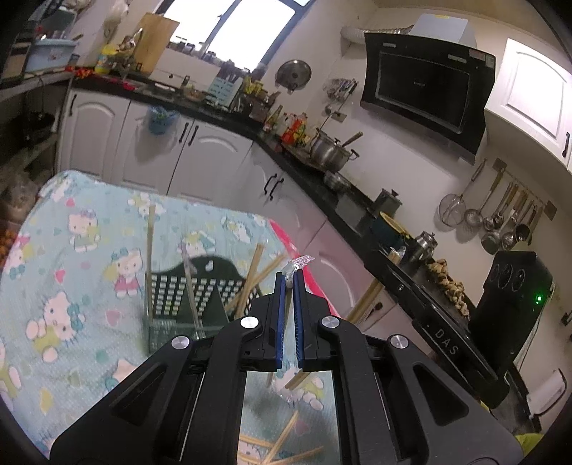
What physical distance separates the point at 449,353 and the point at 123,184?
1557 millimetres

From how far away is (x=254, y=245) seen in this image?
0.635 m

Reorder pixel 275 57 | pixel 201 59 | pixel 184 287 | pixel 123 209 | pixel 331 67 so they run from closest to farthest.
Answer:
pixel 184 287, pixel 123 209, pixel 201 59, pixel 275 57, pixel 331 67

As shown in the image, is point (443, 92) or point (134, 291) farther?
point (443, 92)

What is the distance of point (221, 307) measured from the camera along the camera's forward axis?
291mm

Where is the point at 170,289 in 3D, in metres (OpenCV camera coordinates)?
(-0.166, 0.089, 0.279)

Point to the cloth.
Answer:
(72,250)

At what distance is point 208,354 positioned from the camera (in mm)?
62

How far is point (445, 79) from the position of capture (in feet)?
2.314

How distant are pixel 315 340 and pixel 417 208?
3.950ft

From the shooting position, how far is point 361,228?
751mm

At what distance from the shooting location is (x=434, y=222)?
3.115ft

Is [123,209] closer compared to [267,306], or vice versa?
[267,306]

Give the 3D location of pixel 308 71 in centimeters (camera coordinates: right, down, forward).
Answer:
(20.3, -137.6, 157.0)

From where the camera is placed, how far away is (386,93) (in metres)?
1.100

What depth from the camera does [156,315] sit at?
11.70 inches

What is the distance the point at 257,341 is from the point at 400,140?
1.426 meters

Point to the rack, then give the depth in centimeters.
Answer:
(200, 297), 31.7 centimeters

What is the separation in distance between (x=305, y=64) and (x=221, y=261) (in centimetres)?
192.7

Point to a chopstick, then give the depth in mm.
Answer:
(289, 277), 118 mm
